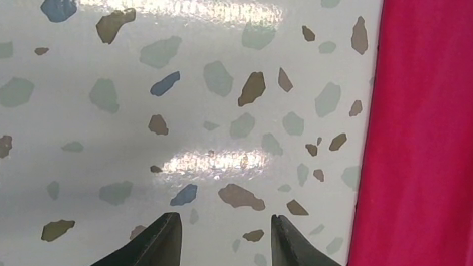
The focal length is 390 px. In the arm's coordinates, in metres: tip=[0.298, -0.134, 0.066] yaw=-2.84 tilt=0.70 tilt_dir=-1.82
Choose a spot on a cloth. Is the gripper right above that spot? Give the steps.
Cloth: at (464, 133)
Where the gripper would land: (181, 176)
Gap right in the image ≈ 0.206 m
Gap up in the image ≈ 0.008 m
Image right, in the arm's axes = (cos(yaw), sin(yaw)) = (cos(-2.84), sin(-2.84)) = (-0.955, -0.297)
Image up, in the arm's axes = (-sin(yaw), cos(yaw)) = (0.297, -0.955)
Move = gap right × image right + gap up × image up = 0.206 × (-0.955, -0.297) + 0.008 × (0.297, -0.955) = (-0.194, -0.069) m
New position = tip + move = (0.298, -0.134) + (-0.194, -0.069) = (0.104, -0.203) m
Distance to move = √((-0.194)² + (-0.069)²) = 0.206 m
Lined up (within 0.02 m)? 0.206 ≥ 0.02, so no
